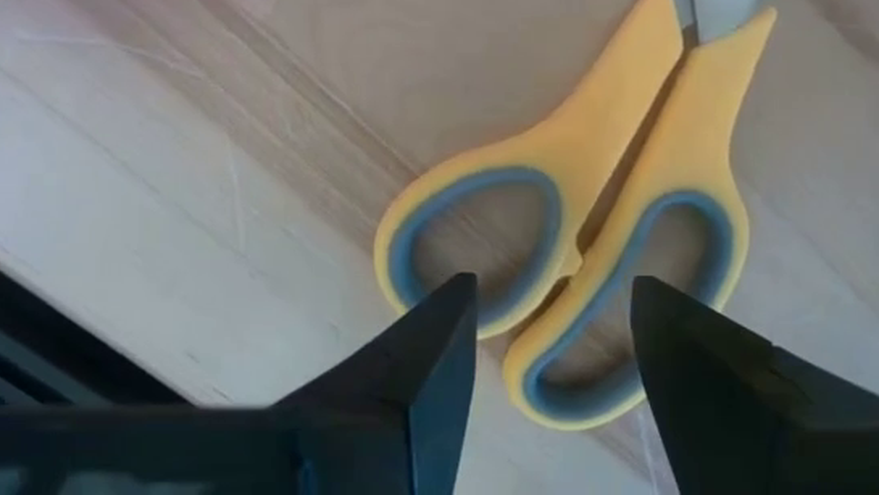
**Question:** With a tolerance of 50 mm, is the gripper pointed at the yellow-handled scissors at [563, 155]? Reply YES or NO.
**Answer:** YES

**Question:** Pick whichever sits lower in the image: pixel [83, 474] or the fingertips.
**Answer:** pixel [83, 474]

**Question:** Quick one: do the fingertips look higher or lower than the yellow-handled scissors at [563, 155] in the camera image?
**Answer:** lower

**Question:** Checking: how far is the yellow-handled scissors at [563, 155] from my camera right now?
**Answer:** 105 mm

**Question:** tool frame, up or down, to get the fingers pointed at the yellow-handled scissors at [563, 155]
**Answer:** up

